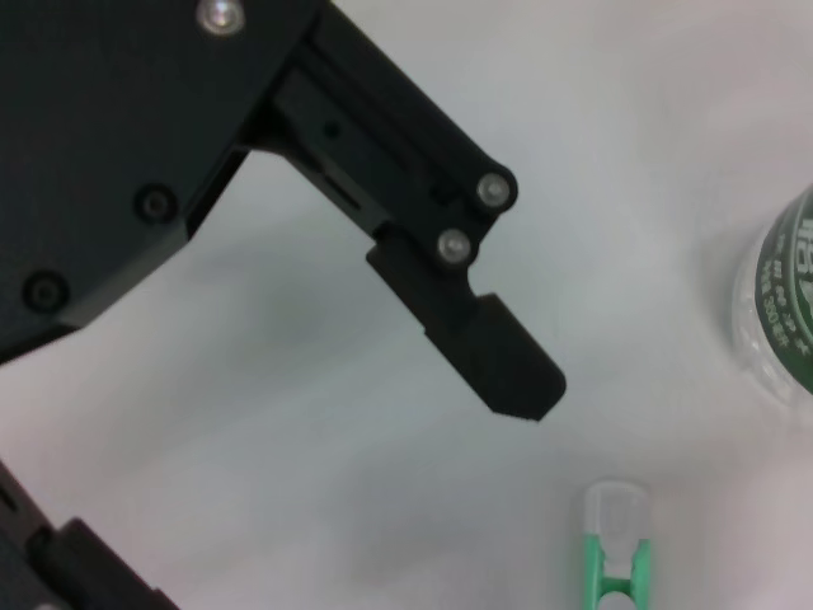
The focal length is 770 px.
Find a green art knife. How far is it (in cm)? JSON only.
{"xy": [615, 559], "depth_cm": 18.0}
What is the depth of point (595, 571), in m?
0.18
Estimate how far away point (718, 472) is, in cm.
19.2
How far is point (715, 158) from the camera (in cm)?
21.1
